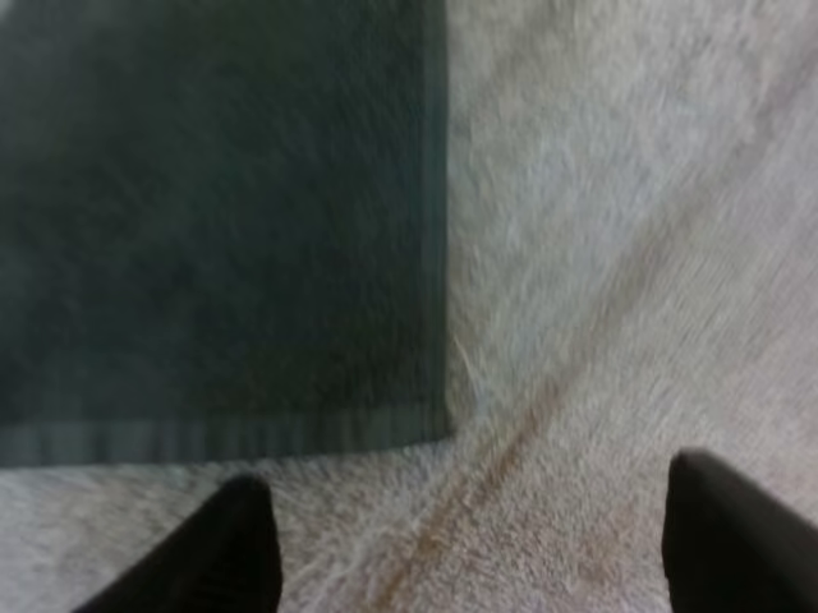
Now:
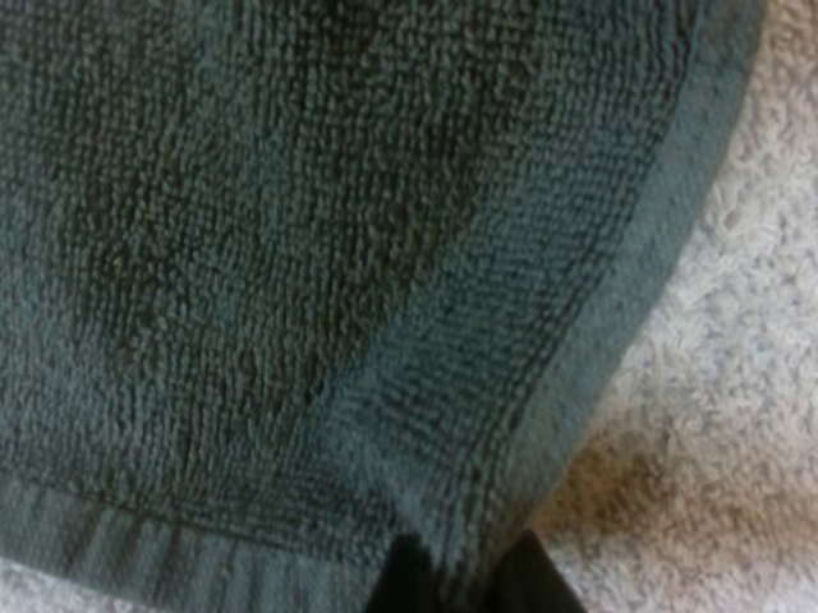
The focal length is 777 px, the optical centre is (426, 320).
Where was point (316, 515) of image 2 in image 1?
out of view
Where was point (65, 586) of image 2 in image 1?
out of view
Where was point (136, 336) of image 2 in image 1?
out of view
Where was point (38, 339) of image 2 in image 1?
out of view
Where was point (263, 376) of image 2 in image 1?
out of view
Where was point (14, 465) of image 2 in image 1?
out of view
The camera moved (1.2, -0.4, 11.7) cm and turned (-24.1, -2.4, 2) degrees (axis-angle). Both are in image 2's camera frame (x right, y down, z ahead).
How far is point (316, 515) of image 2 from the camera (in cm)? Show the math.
Match in image 1: out of view, so can't triangulate
Depth by eye ≈ 11.8 cm
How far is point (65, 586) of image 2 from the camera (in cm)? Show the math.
Match in image 1: out of view, so can't triangulate
Depth by eye ≈ 12.8 cm
